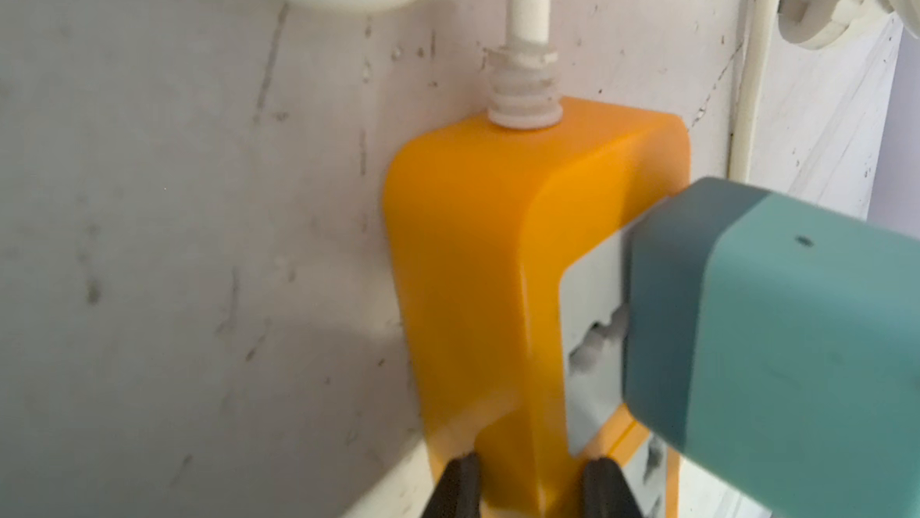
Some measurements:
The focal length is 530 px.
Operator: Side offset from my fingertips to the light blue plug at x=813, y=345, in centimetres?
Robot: Approximately 3.7 cm to the right.
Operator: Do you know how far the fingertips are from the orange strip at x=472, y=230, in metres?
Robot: approx 0.051 m
